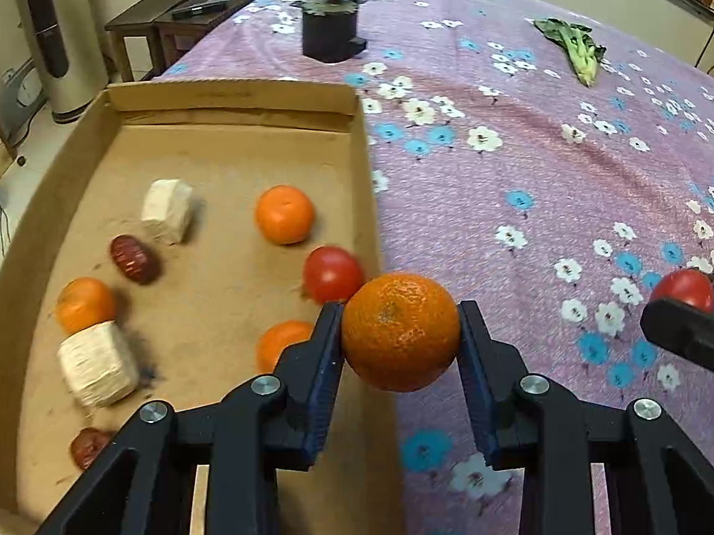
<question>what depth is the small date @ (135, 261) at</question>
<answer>It's roughly 165 millimeters from the lens.</answer>
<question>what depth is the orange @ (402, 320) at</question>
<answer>It's roughly 101 millimeters from the lens.</answer>
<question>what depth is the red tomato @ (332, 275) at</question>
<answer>It's roughly 181 millimeters from the lens.</answer>
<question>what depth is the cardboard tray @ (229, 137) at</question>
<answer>It's roughly 259 millimeters from the lens.</answer>
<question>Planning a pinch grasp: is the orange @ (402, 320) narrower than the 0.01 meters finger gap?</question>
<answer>No</answer>
